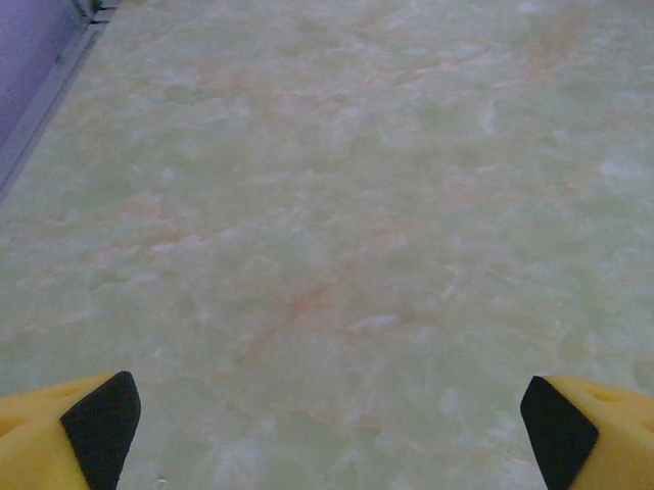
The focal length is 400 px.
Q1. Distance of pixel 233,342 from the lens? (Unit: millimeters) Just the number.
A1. 249

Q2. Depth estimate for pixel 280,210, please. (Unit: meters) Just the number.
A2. 0.299

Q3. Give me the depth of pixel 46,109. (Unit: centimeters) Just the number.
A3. 40.0

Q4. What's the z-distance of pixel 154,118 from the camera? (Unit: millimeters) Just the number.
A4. 362

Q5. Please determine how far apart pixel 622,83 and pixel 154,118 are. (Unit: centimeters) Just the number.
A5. 41.4

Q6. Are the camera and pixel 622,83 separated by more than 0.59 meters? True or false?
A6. false

